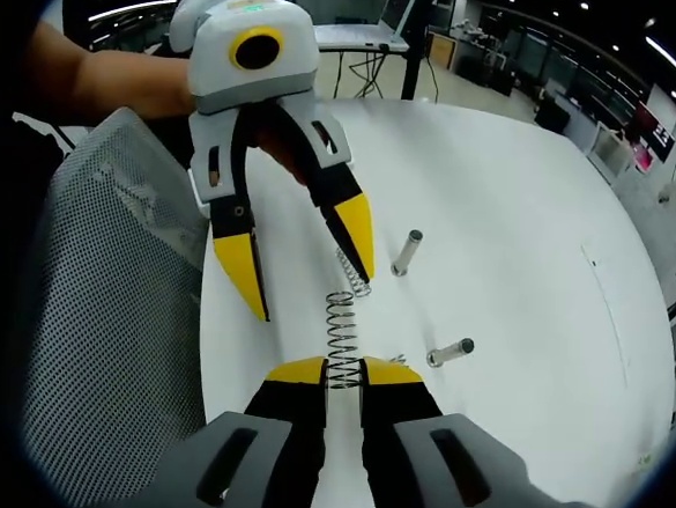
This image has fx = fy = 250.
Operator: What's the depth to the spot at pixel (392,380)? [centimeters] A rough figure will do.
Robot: Approx. 8 cm.
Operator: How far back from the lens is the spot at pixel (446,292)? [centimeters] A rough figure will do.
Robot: Approx. 22 cm.
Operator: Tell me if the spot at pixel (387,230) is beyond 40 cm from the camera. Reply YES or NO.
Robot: NO.
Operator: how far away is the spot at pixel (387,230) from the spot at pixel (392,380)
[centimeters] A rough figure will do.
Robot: Approx. 20 cm.
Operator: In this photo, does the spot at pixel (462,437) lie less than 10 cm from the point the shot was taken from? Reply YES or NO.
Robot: YES.
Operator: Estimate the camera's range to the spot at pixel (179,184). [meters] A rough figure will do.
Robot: Approx. 0.23 m.
